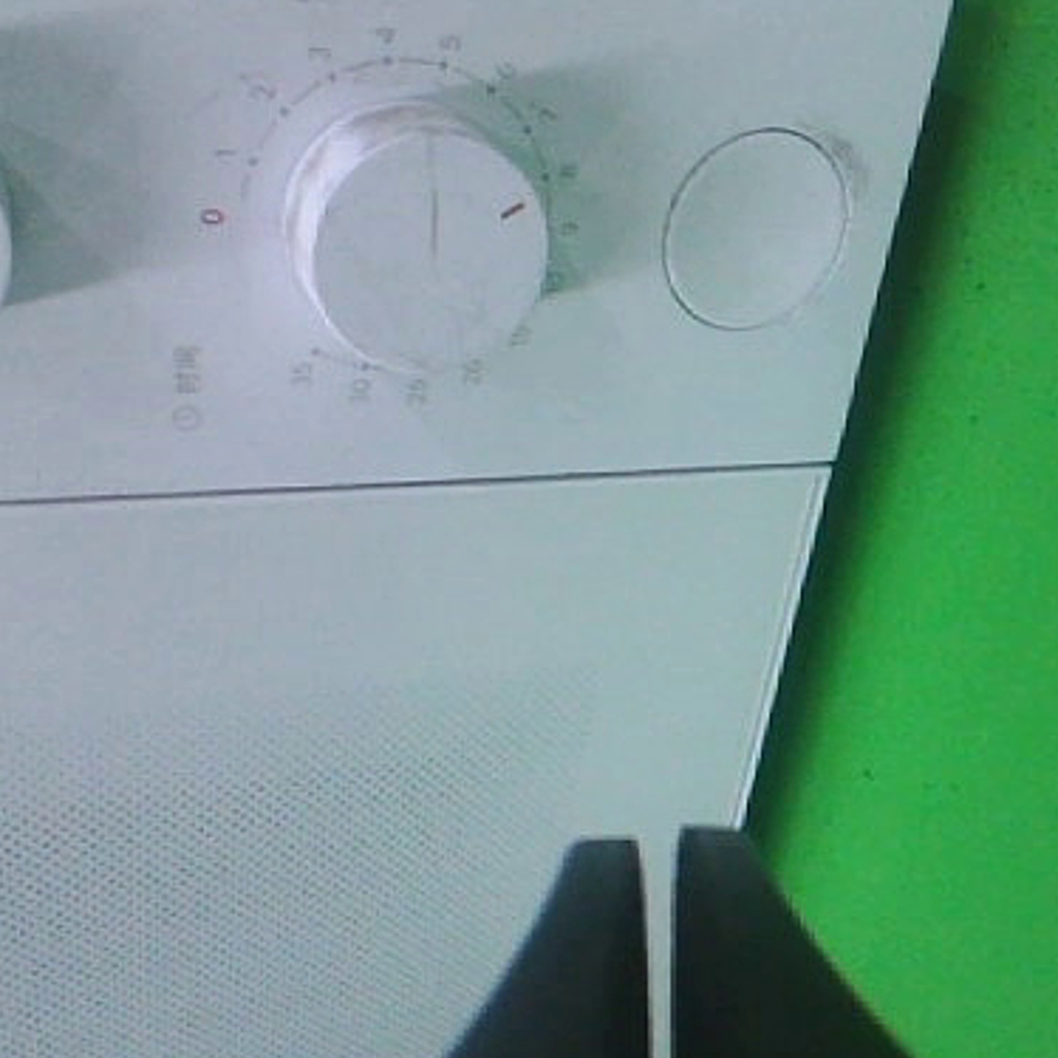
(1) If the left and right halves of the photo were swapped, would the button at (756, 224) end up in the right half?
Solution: no
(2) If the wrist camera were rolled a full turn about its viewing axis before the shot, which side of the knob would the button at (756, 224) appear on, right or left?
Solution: right
